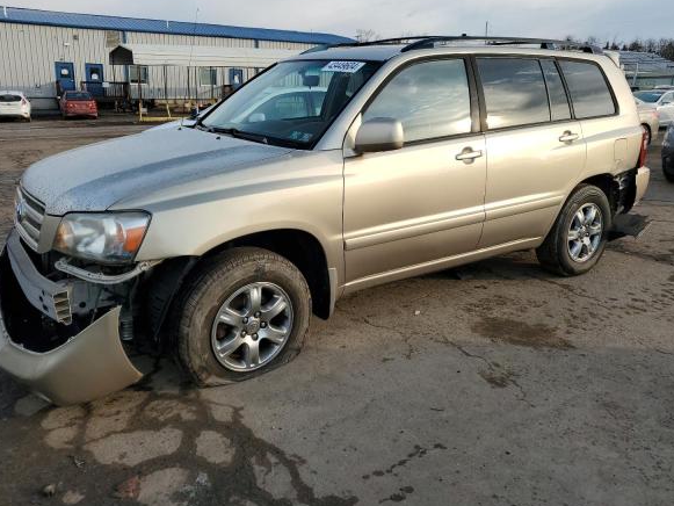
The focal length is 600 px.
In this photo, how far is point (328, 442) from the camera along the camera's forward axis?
2.81 metres

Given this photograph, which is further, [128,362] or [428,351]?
[428,351]

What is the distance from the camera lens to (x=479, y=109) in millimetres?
4090

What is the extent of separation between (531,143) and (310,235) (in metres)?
1.96

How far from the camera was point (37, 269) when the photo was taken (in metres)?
3.15

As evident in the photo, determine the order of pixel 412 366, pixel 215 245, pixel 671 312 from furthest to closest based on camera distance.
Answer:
pixel 671 312
pixel 412 366
pixel 215 245

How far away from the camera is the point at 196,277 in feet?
9.94

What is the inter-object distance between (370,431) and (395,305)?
1644 mm

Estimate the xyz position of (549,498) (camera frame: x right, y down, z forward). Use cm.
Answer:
(87, 100, 248)

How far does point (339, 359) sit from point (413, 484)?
119cm

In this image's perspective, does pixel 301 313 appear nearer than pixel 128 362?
No

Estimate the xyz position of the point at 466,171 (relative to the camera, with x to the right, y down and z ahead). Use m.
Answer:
(0.86, -0.54, 3.98)

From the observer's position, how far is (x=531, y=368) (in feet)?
11.7

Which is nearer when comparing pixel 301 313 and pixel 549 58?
pixel 301 313

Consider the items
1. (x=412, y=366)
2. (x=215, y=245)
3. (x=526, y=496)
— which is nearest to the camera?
(x=526, y=496)

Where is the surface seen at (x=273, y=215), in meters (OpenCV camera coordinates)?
(-0.34, -0.20, 3.16)

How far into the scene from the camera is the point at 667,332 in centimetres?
410

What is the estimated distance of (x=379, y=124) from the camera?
335cm

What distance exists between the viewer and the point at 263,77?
15.2 ft

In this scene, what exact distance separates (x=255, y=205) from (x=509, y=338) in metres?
1.96

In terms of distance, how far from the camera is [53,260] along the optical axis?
3083mm

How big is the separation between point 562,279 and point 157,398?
3517 mm

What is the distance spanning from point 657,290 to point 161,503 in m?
4.20
